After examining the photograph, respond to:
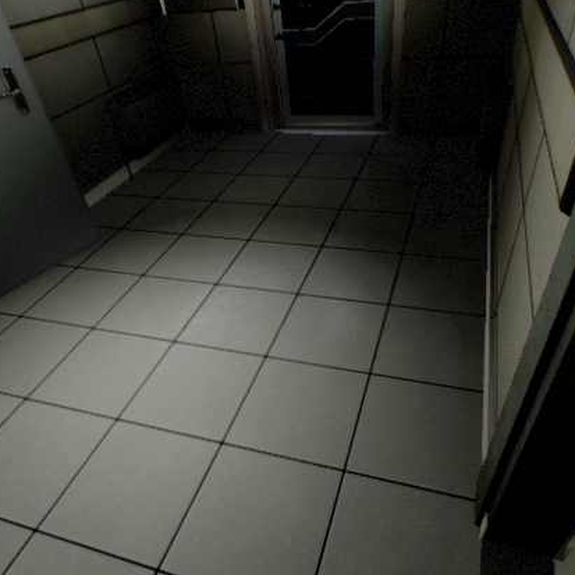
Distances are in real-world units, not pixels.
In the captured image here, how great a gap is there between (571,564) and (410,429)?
0.65 m

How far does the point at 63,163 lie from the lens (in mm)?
2864

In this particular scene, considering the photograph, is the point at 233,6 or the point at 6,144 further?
the point at 233,6

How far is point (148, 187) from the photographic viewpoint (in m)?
3.91

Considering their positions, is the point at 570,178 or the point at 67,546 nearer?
the point at 570,178

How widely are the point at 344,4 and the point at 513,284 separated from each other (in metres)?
3.33

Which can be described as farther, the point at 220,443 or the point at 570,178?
the point at 220,443

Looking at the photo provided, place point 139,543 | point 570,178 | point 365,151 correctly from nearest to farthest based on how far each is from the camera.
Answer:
1. point 570,178
2. point 139,543
3. point 365,151

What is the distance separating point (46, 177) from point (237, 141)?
7.14ft

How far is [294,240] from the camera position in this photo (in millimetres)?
2956

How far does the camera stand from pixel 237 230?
124 inches

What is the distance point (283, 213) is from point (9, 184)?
1.65 metres

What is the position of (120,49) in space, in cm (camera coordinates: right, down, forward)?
(-135, -190, 395)

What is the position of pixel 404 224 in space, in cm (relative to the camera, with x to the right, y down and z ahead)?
(77, -39, 297)

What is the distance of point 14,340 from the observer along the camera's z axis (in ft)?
7.93

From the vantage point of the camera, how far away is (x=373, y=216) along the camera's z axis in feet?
10.2

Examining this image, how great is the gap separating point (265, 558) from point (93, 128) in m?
3.47

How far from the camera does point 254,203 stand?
136 inches

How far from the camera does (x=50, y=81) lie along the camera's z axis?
3.33 m

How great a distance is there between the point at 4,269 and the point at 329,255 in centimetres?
191

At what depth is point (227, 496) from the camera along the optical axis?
1542 millimetres

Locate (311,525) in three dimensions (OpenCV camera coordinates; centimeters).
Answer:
(8, 81, 142)

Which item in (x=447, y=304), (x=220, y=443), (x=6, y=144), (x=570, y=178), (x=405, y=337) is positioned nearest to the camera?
(x=570, y=178)
